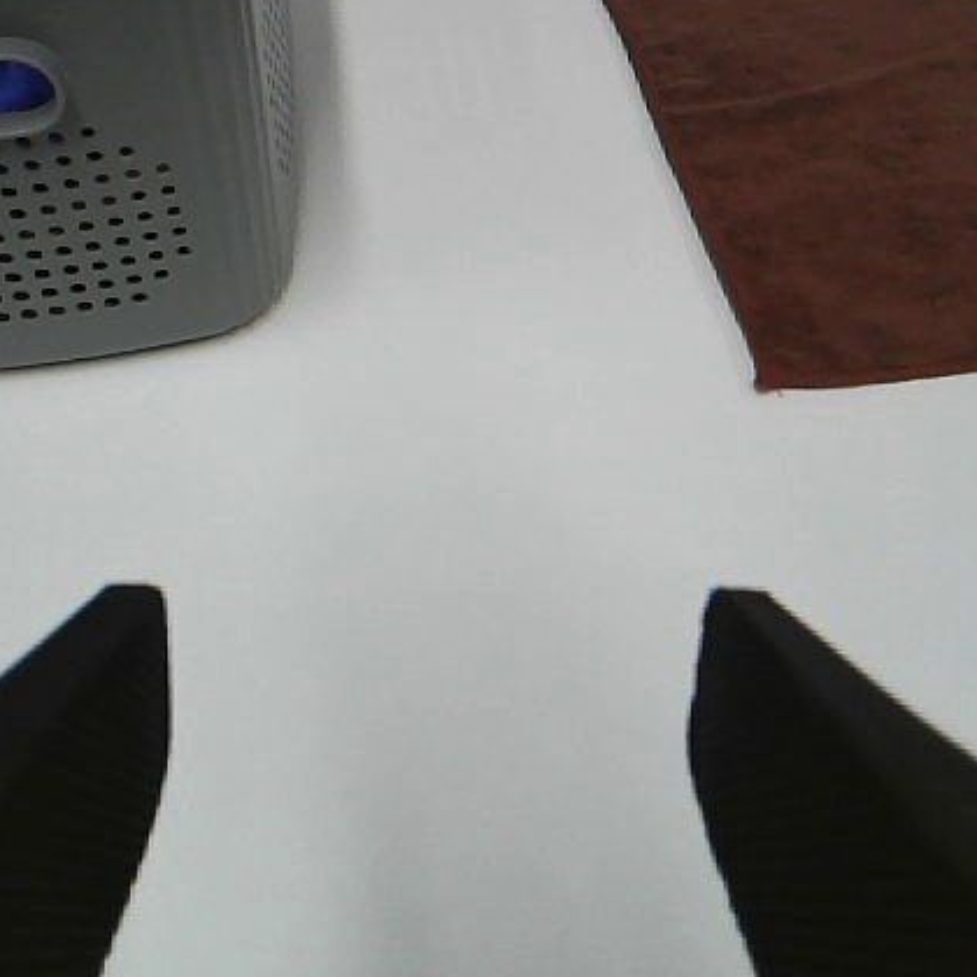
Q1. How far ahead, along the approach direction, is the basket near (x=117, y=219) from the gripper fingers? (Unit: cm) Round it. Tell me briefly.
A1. Approximately 30 cm.

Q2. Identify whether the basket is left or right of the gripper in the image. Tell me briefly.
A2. Left, I think.

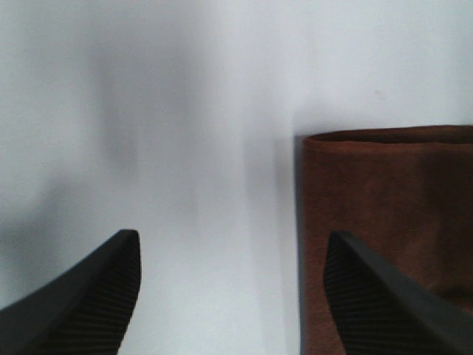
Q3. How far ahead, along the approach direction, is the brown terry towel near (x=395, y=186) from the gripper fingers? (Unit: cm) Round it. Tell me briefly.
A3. Approximately 10 cm.

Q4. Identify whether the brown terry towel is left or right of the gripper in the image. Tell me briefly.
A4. Right, I think.

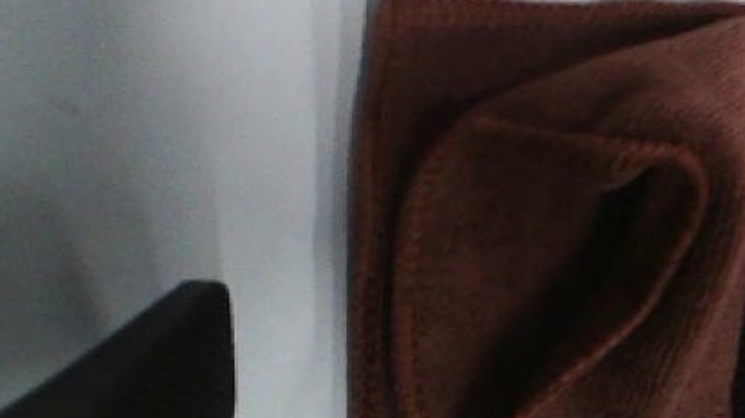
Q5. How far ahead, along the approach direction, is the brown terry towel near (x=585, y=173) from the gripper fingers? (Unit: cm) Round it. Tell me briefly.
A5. Approximately 5 cm.

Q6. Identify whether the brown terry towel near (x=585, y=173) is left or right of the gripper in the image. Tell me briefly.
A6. Right, I think.

